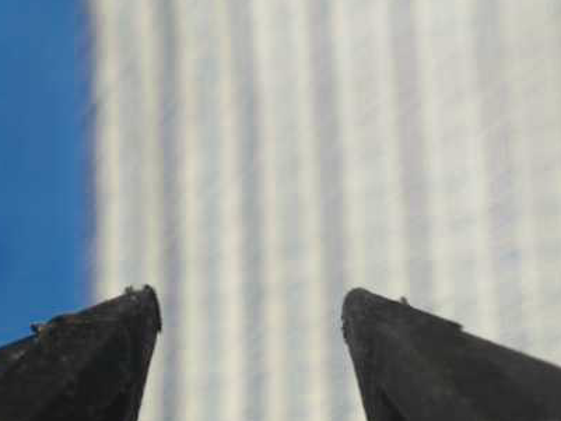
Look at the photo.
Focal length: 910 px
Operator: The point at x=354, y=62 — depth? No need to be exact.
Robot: 31 cm
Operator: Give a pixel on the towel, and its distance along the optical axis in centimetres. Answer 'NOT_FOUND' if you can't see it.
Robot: x=395, y=178, 30 cm
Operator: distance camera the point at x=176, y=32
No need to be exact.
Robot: 32 cm
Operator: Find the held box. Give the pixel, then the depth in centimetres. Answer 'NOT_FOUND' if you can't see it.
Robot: NOT_FOUND
